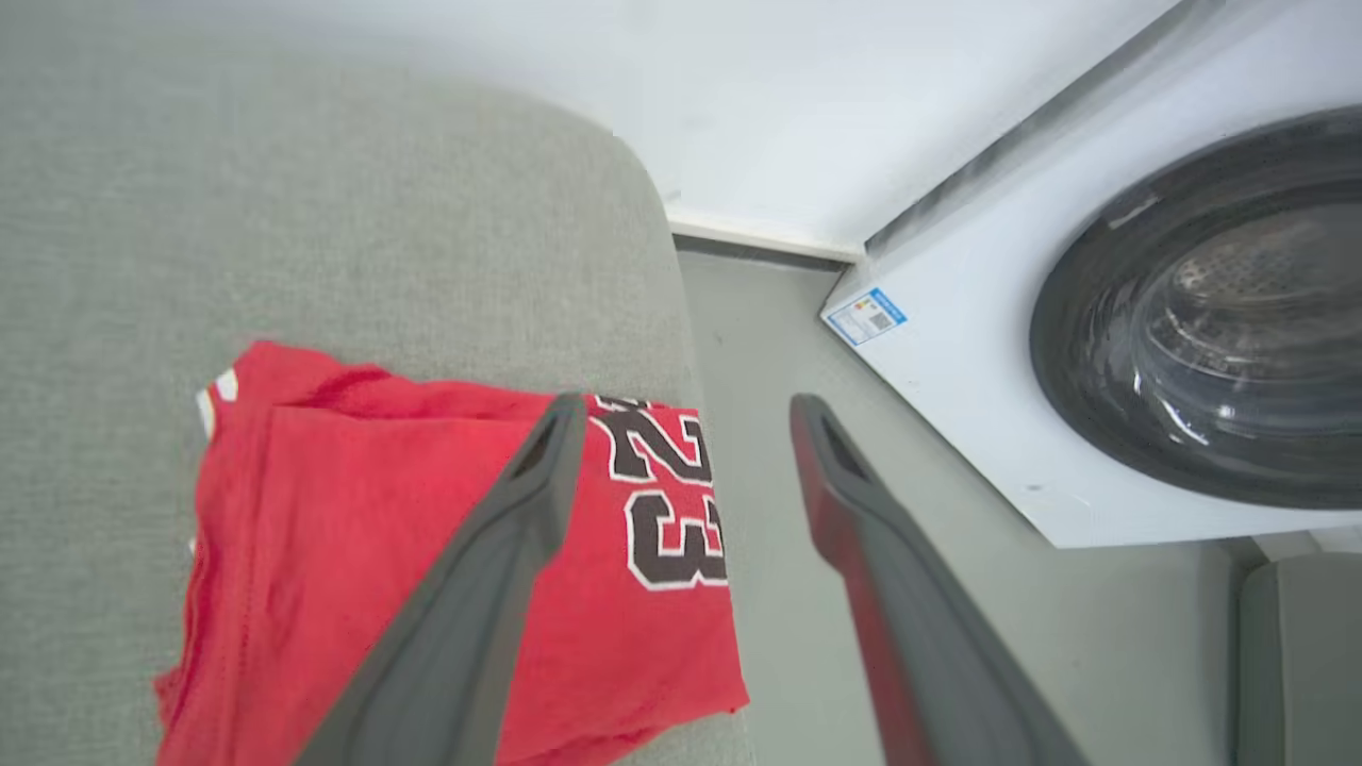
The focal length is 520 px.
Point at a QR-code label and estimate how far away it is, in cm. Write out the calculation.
Position in the image: (867, 317)
Endpoints: (840, 332), (891, 304)
Span in the image = sqrt((891 - 840)^2 + (332 - 304)^2) = 58 px
True span: about 8.3 cm
Depth = focal length * true span / span in the image = 520 * 8.3 / 58 = 74.4 cm
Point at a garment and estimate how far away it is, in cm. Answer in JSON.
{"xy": [356, 455], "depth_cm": 17.6}
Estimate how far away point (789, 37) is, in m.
0.477
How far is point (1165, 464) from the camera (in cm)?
61.2
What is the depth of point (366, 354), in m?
0.218
